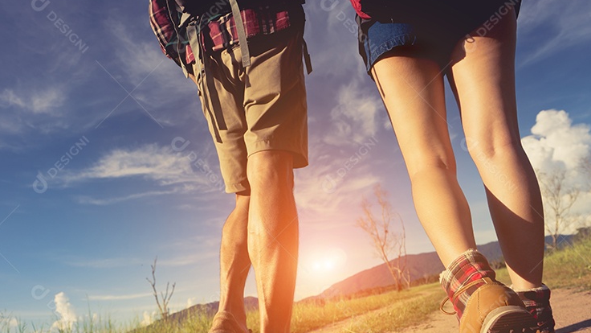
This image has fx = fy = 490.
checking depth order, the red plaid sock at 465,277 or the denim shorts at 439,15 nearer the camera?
the red plaid sock

